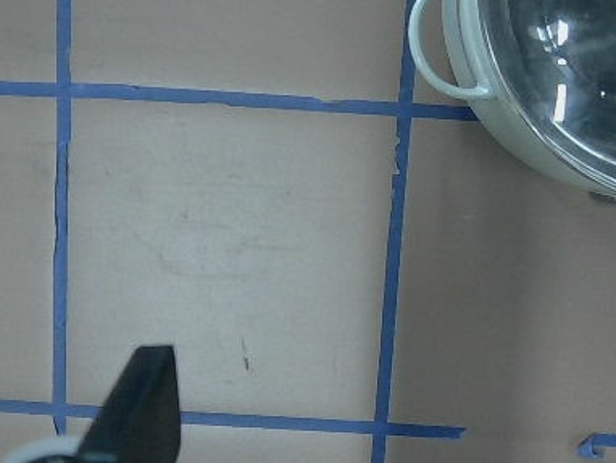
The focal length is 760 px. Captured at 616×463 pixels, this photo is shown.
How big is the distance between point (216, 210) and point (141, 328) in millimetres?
98

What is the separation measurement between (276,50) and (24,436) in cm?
32.1

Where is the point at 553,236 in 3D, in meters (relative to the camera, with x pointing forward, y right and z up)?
(0.510, 0.168, -0.003)

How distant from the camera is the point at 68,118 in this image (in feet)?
1.656

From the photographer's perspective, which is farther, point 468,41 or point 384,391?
point 384,391

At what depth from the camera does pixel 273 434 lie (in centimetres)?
54.5

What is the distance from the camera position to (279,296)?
0.524 meters

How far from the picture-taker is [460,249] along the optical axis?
51.3cm

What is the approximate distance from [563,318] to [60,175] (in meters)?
0.357

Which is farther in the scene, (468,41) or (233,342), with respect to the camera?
(233,342)

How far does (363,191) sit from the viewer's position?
50.7cm

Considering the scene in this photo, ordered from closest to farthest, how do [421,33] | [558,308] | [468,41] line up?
[468,41], [421,33], [558,308]

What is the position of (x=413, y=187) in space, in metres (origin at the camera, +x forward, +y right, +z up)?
(0.505, 0.071, 0.029)

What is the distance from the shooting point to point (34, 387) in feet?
1.782

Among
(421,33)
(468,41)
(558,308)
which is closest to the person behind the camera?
(468,41)

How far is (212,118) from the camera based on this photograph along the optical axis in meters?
0.501

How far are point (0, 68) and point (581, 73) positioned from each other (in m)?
0.366

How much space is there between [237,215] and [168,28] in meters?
0.132

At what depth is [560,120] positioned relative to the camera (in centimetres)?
36.8

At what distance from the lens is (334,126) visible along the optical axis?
19.69 inches

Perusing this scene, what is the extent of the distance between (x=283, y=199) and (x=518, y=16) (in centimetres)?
20.1

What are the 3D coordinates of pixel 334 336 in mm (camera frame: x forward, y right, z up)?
(528, 19, -72)
